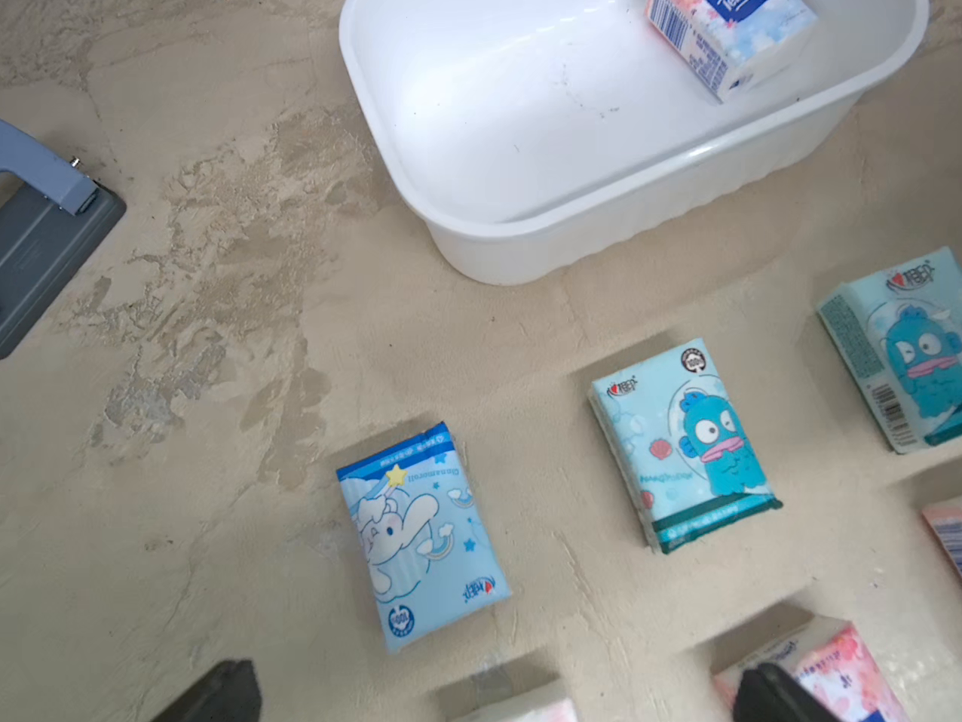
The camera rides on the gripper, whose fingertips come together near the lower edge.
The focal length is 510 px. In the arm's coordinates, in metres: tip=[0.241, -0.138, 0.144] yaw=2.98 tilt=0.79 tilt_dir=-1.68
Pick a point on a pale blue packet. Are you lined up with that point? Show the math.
Pale blue packet: pixel (436, 575)
Going straight down, the gripper lands at: (517, 627)
Gap right in the image ≈ -0.031 m
Gap up in the image ≈ 0.020 m
Image right, in the arm's axes = (cos(yaw), sin(yaw)) = (cos(2.98), sin(2.98)) = (-0.987, 0.161)
Image up, in the arm's axes = (-sin(yaw), cos(yaw)) = (-0.161, -0.987)
Move = gap right × image right + gap up × image up = -0.031 × (-0.987, 0.161) + 0.020 × (-0.161, -0.987) = (0.027, -0.025) m
Goal = tip + move = (0.241, -0.138) + (0.027, -0.025) = (0.268, -0.163) m
Distance to move = √(0.027² + (-0.025)²) = 0.037 m
Lined up (within 0.02 m)? 0.037 ≥ 0.02, so no
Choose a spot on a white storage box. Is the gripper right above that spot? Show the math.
White storage box: pixel (551, 135)
Going straight down, the gripper lands at: (517, 627)
Gap right in the image ≈ 0.023 m
Gap up in the image ≈ 0.233 m
Image right, in the arm's axes = (cos(yaw), sin(yaw)) = (cos(2.98), sin(2.98)) = (-0.987, 0.161)
Image up, in the arm's axes = (-sin(yaw), cos(yaw)) = (-0.161, -0.987)
Move = gap right × image right + gap up × image up = 0.023 × (-0.987, 0.161) + 0.233 × (-0.161, -0.987) = (-0.060, -0.226) m
Goal = tip + move = (0.241, -0.138) + (-0.060, -0.226) = (0.181, -0.364) m
Distance to move = √((-0.060)² + (-0.226)²) = 0.234 m
Lined up (within 0.02 m)? 0.234 ≥ 0.02, so no
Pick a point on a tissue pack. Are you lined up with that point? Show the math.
Tissue pack: pixel (943, 380)
Going straight down, the gripper lands at: (517, 627)
Gap right in the image ≈ 0.175 m
Gap up in the image ≈ 0.088 m
Image right, in the arm's axes = (cos(yaw), sin(yaw)) = (cos(2.98), sin(2.98)) = (-0.987, 0.161)
Image up, in the arm's axes = (-sin(yaw), cos(yaw)) = (-0.161, -0.987)
Move = gap right × image right + gap up × image up = 0.175 × (-0.987, 0.161) + 0.088 × (-0.161, -0.987) = (-0.187, -0.059) m
Goal = tip + move = (0.241, -0.138) + (-0.187, -0.059) = (0.054, -0.197) m
Distance to move = √((-0.187)² + (-0.059)²) = 0.196 m
Lined up (within 0.02 m)? 0.196 ≥ 0.02, so no
